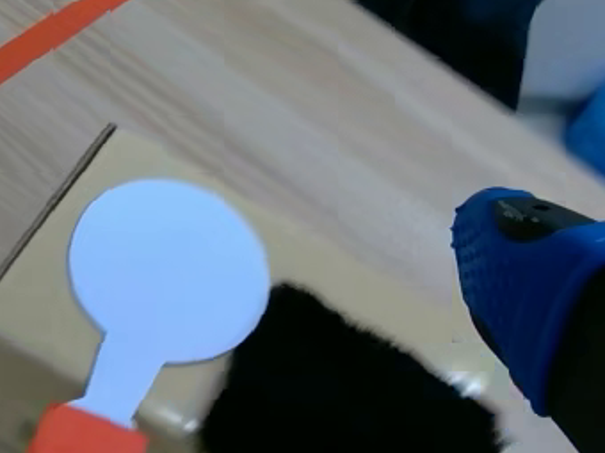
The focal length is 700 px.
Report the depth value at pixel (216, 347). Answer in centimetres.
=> 22.6 cm.
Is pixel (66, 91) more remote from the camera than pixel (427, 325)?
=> Yes.
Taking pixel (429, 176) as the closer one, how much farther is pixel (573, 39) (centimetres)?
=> 113.9 cm.
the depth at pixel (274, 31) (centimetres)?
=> 49.5 cm.
